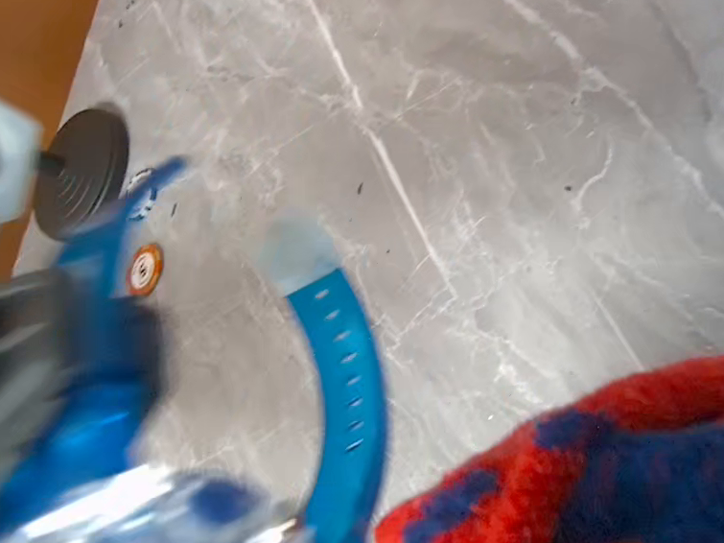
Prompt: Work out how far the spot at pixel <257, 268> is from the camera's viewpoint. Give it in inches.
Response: 19 inches

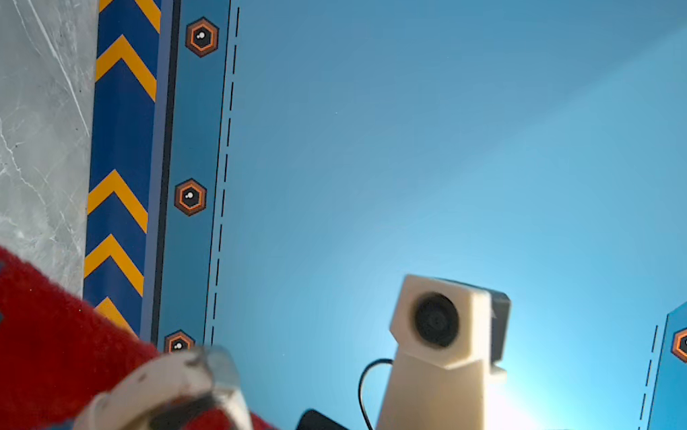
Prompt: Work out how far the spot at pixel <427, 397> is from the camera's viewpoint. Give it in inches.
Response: 8 inches

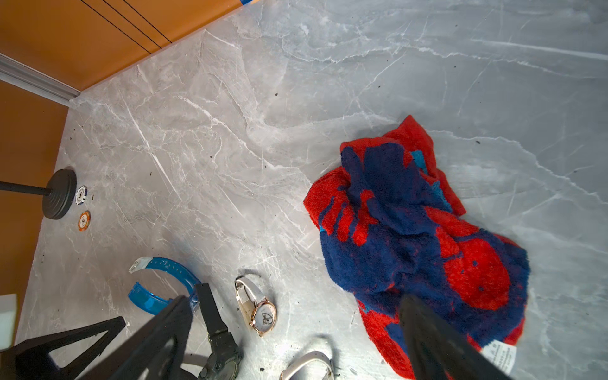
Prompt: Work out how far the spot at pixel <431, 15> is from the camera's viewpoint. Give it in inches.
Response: 10 inches

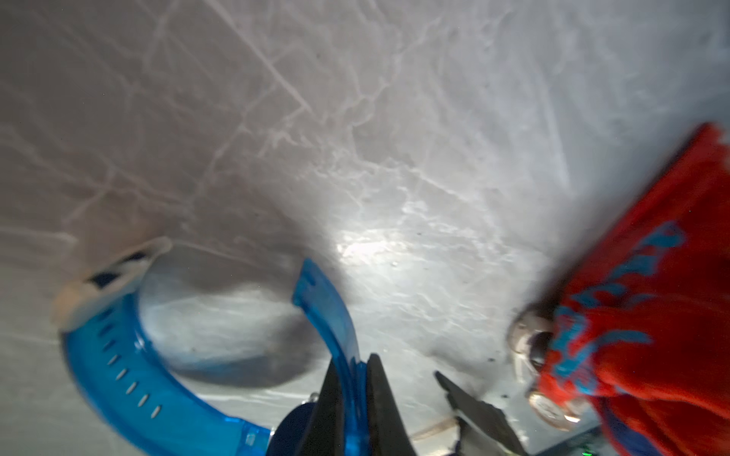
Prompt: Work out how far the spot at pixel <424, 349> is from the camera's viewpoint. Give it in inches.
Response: 6 inches

